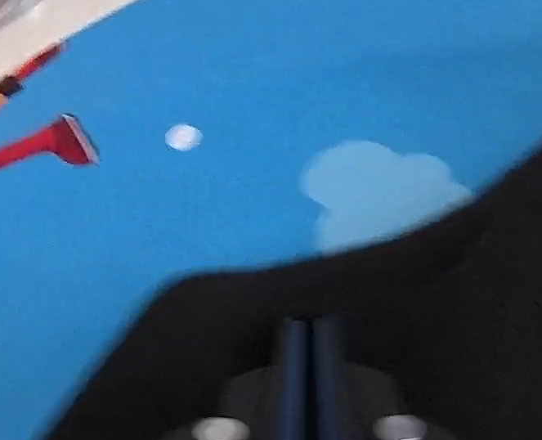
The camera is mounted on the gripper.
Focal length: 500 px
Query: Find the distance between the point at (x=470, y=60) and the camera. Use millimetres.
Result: 193
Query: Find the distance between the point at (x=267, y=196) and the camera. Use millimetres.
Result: 175
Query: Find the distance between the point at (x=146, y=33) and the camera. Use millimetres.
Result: 266
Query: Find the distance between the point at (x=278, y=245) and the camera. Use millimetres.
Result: 162
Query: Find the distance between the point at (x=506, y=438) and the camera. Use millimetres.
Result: 86
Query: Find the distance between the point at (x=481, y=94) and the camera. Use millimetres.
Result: 179
